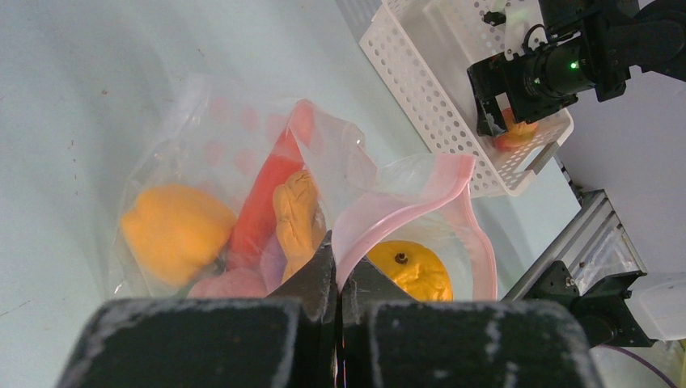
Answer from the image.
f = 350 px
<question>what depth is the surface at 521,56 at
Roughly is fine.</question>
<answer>~42 cm.</answer>
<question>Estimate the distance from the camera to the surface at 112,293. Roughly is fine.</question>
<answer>~30 cm.</answer>
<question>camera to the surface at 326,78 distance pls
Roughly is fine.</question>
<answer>~44 cm.</answer>
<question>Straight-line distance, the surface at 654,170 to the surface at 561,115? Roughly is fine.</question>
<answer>~23 cm.</answer>
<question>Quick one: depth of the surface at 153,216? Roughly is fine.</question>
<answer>~29 cm.</answer>
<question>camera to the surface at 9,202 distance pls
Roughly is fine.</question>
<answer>~28 cm.</answer>
